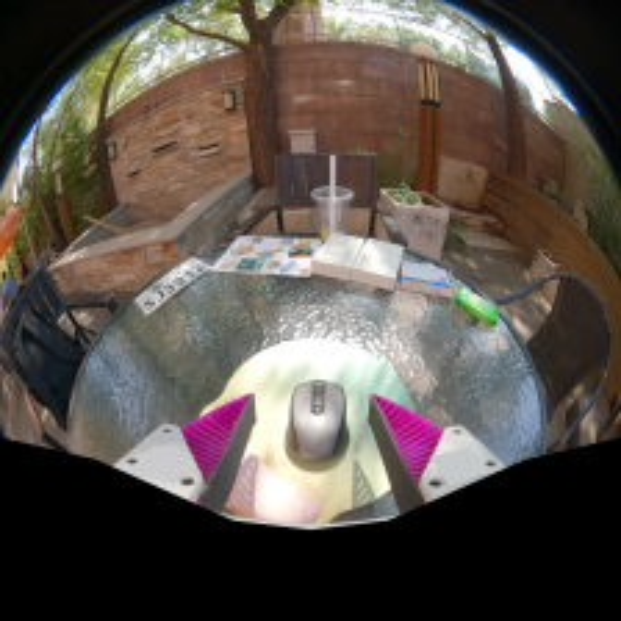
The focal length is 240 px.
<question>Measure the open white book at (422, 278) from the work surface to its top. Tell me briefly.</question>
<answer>Its top is 1.9 centimeters up.</answer>
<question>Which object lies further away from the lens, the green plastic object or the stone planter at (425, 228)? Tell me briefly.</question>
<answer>The stone planter.</answer>
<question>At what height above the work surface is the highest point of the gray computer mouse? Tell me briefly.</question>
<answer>It reaches 4.4 centimeters.</answer>
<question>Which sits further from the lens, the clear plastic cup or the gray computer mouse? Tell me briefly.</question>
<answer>The clear plastic cup is further.</answer>
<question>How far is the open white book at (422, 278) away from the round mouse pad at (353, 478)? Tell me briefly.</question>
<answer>roughly 33.7 centimeters</answer>
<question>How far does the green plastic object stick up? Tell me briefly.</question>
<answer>I'd say 2.2 centimeters.</answer>
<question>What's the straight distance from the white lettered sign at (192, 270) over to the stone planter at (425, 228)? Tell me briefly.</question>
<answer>Straight line: 155.7 centimeters.</answer>
